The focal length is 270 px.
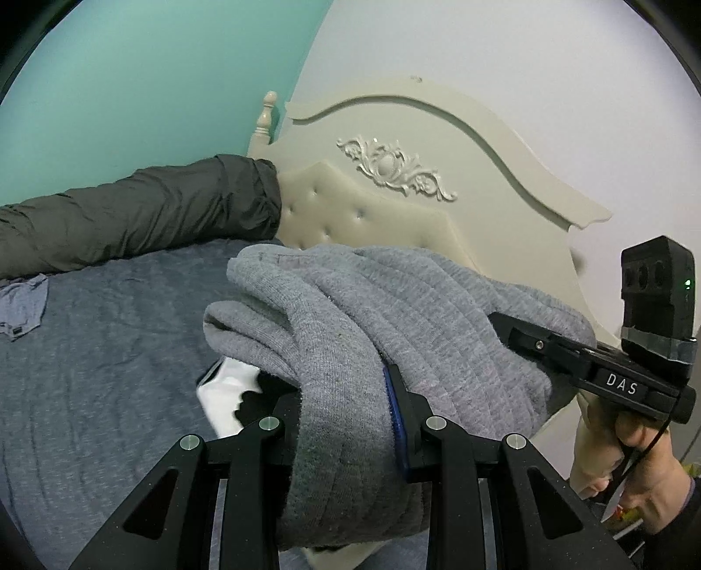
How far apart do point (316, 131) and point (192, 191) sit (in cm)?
43.4

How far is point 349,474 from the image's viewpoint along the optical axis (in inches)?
2.76

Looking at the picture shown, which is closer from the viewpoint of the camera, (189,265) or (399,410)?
(399,410)

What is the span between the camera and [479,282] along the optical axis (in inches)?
6.25

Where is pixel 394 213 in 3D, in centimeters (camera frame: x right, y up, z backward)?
(10.1, 20.9, -60.2)

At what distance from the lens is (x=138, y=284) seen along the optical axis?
57.1 cm

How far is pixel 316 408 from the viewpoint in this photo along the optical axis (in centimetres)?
7.6

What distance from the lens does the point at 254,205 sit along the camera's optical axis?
0.799 metres

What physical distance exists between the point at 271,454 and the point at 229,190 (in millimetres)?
867

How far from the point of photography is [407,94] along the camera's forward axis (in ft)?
1.594

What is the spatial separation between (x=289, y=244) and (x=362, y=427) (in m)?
0.871

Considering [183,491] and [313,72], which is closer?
[183,491]

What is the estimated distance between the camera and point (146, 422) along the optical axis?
12.99 inches

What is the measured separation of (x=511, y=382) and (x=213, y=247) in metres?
0.882

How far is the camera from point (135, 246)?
2.015 feet

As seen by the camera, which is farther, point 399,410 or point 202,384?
point 202,384

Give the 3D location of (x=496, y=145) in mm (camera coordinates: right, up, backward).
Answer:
(278, 302, -404)
